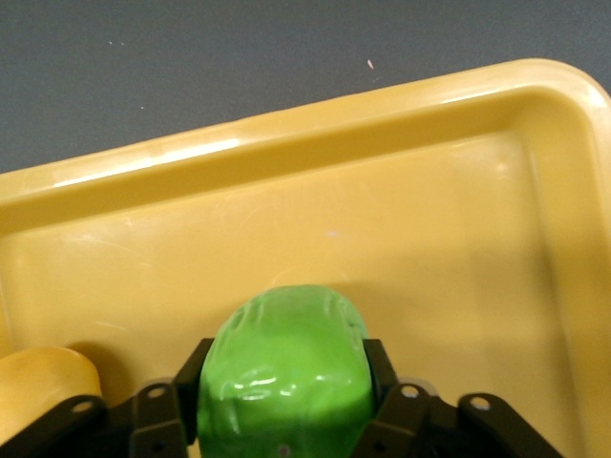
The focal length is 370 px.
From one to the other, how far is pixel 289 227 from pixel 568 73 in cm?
13.7

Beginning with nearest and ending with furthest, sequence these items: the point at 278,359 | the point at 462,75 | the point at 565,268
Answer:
the point at 278,359, the point at 462,75, the point at 565,268

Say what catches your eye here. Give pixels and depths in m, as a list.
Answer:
- green apple [284,366]: 0.108 m
- tray floor [410,239]: 0.182 m

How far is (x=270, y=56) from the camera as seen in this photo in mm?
186

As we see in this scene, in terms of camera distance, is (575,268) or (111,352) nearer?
(575,268)

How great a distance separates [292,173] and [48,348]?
14.2 centimetres

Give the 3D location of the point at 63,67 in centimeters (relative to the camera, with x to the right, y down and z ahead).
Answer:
(-12.8, -8.6, 19.2)

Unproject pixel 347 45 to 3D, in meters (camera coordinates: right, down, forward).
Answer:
(0.020, -0.093, 0.184)

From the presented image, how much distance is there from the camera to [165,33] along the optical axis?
0.19m

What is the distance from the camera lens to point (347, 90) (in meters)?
0.18

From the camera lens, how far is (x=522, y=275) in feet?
0.59

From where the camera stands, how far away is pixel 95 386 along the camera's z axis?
17.1 cm

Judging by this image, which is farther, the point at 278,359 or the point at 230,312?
the point at 230,312

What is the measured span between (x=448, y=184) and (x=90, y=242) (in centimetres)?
18.5

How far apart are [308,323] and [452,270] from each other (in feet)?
0.31

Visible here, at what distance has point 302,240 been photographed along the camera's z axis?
18.5 cm

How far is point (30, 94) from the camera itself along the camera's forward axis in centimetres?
19.3

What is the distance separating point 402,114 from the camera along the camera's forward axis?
0.514ft
